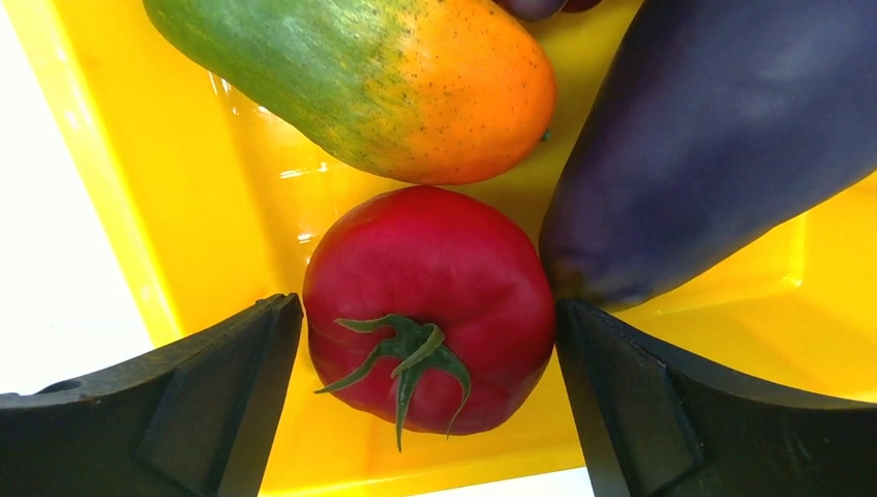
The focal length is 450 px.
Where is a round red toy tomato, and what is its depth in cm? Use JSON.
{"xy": [427, 299], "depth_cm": 12.1}
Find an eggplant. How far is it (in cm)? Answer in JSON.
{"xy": [729, 134], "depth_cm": 10.7}
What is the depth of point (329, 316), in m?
0.127
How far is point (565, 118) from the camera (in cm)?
16.9
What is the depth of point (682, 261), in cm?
12.5
